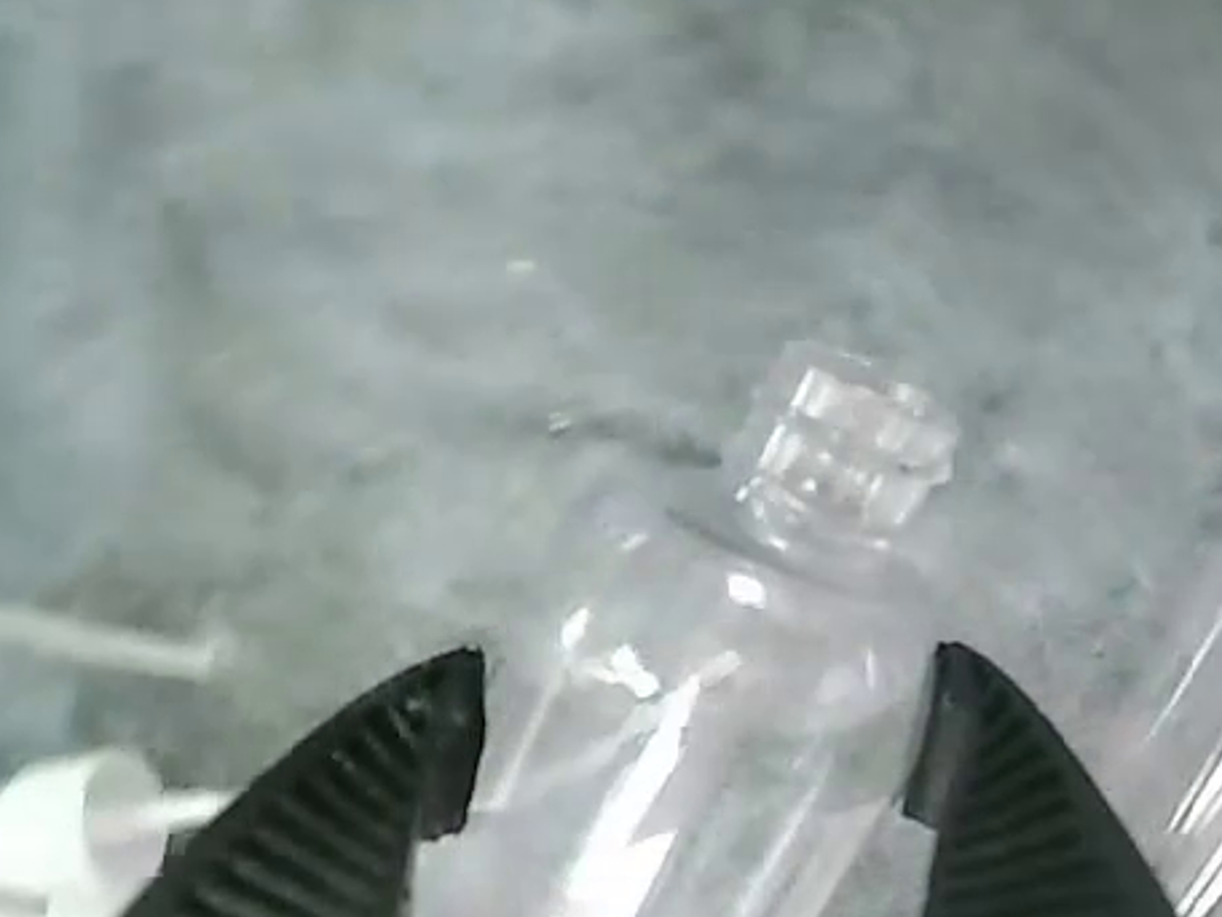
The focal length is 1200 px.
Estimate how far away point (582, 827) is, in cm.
21.0
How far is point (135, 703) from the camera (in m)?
0.20
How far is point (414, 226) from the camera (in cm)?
16.3
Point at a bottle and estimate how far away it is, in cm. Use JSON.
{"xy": [703, 752], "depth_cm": 20.2}
